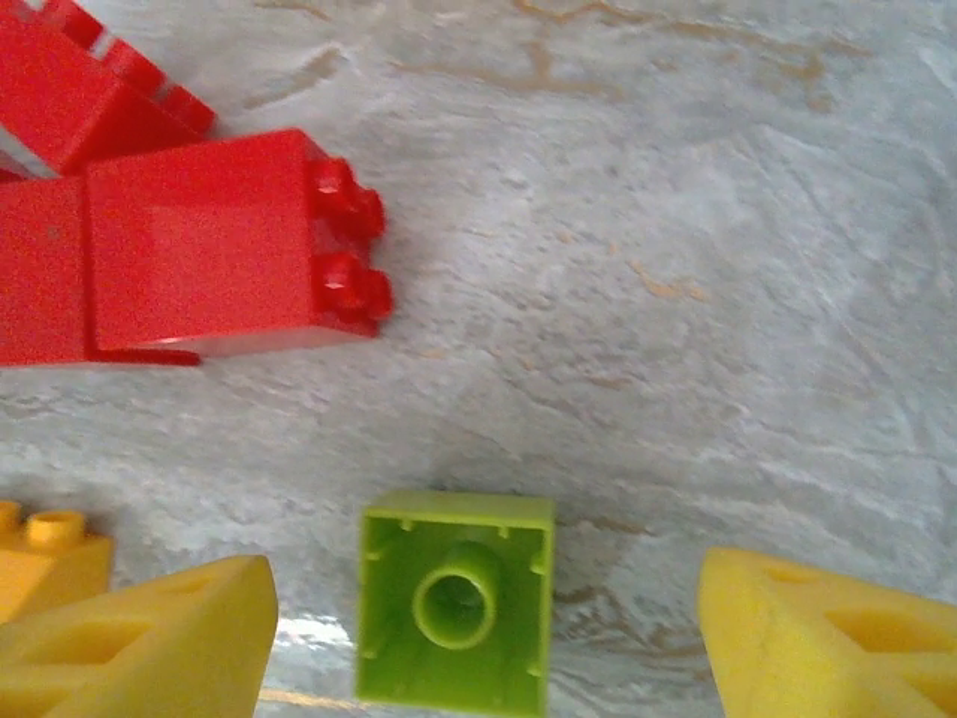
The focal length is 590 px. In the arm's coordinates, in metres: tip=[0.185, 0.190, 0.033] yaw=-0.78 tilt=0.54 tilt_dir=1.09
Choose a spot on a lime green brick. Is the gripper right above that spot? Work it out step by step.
Lime green brick: pixel (456, 617)
Spot straight below the gripper: (496, 564)
Offset right in the picture ≈ -0.009 m
Offset up in the picture ≈ -0.010 m
Picture right, in the arm's axes = (cos(yaw), sin(yaw)) = (cos(-0.78), sin(-0.78)) = (0.711, -0.703)
Picture up, in the arm's axes = (-sin(yaw), cos(yaw)) = (0.703, 0.711)
Move = offset right × picture right + offset up × picture up = -0.009 × (0.711, -0.703) + (-0.010) × (0.703, 0.711) = (-0.013, -0.001) m
New position = tip + move = (0.185, 0.190) + (-0.013, -0.001) = (0.172, 0.189) m
Length of the move = √((-0.013)² + (-0.001)²) = 0.013 m
Lined up (within 0.02 m)? 0.013 < 0.02, so yes
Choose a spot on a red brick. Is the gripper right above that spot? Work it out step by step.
Red brick: pixel (226, 247)
Spot straight below the gripper: (496, 564)
Offset right in the picture ≈ -0.039 m
Offset up in the picture ≈ 0.055 m
Picture right, in the arm's axes = (cos(yaw), sin(yaw)) = (cos(-0.78), sin(-0.78)) = (0.711, -0.703)
Picture up, in the arm's axes = (-sin(yaw), cos(yaw)) = (0.703, 0.711)
Move = offset right × picture right + offset up × picture up = -0.039 × (0.711, -0.703) + 0.055 × (0.703, 0.711) = (0.011, 0.067) m
New position = tip + move = (0.185, 0.190) + (0.011, 0.067) = (0.196, 0.257) m
Length of the move = √(0.011² + 0.067²) = 0.068 m
Lined up (within 0.02 m)? 0.068 ≥ 0.02, so no
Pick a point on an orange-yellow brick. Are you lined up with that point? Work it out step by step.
Orange-yellow brick: pixel (45, 558)
Spot straight below the gripper: (496, 564)
Offset right in the picture ≈ -0.090 m
Offset up in the picture ≈ 0.000 m
Picture right, in the arm's axes = (cos(yaw), sin(yaw)) = (cos(-0.78), sin(-0.78)) = (0.711, -0.703)
Picture up, in the arm's axes = (-sin(yaw), cos(yaw)) = (0.703, 0.711)
Move = offset right × picture right + offset up × picture up = -0.090 × (0.711, -0.703) + 0.000 × (0.703, 0.711) = (-0.064, 0.063) m
New position = tip + move = (0.185, 0.190) + (-0.064, 0.063) = (0.121, 0.253) m
Length of the move = √((-0.064)² + 0.063²) = 0.090 m
Lined up (within 0.02 m)? 0.090 ≥ 0.02, so no
